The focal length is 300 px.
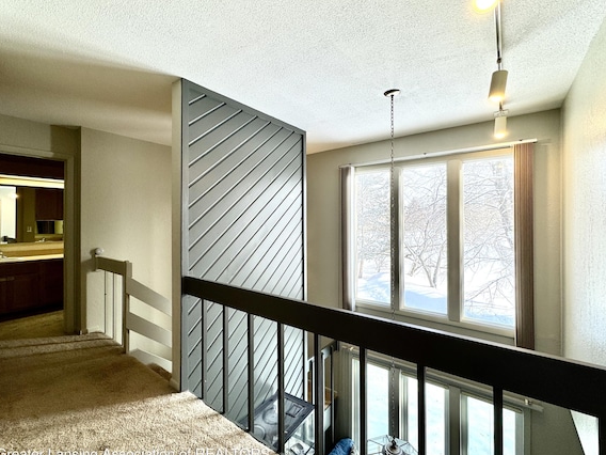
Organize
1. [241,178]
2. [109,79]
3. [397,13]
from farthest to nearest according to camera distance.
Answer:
[241,178] > [109,79] > [397,13]

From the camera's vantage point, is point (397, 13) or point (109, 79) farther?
point (109, 79)

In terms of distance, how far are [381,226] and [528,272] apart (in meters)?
1.75

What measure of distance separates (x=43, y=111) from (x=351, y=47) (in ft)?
9.79

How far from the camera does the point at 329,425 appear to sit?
4579 millimetres

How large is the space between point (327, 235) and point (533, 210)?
2604 millimetres

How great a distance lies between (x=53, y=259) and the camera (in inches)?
183

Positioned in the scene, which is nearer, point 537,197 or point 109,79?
point 109,79

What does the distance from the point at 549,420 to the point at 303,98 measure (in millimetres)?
3876

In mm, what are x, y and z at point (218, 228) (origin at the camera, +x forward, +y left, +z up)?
(2624, 737, -1)

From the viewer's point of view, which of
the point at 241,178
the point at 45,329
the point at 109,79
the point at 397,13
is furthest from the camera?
the point at 45,329

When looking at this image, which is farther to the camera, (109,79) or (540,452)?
(540,452)

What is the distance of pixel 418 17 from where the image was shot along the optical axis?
160cm

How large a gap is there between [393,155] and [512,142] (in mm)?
1278

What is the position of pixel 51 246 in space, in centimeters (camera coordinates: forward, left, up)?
(489, 408, -30)

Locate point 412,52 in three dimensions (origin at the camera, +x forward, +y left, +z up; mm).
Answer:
(1952, -710, 1135)

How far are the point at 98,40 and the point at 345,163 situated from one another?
3.31 meters

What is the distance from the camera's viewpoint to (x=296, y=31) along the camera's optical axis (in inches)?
67.9

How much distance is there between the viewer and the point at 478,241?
11.6 ft

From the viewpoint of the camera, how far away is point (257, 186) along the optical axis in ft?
10.1

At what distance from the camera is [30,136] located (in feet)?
10.3

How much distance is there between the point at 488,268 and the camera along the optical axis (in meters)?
3.48

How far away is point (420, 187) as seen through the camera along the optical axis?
3.92m
